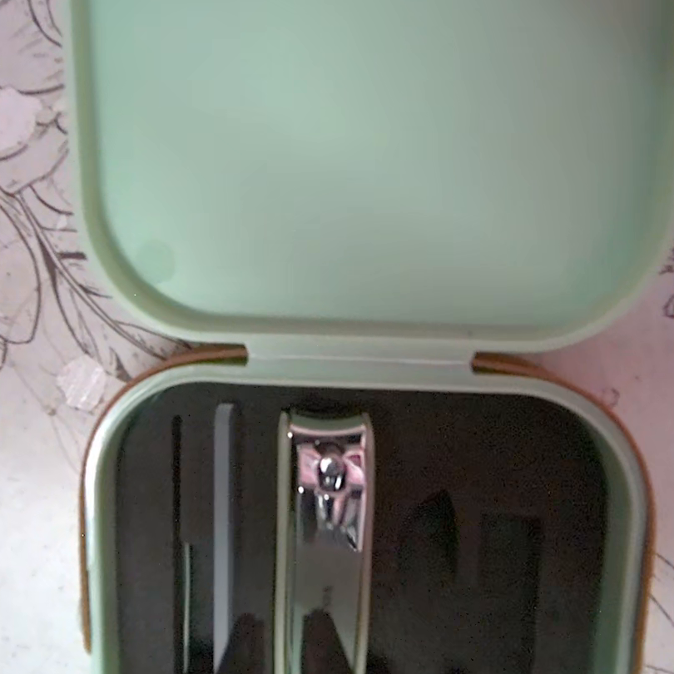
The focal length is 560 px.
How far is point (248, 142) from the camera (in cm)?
10.7
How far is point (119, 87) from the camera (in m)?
0.11
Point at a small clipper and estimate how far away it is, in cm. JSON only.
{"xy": [324, 469], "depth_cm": 11.1}
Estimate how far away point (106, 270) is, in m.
0.11
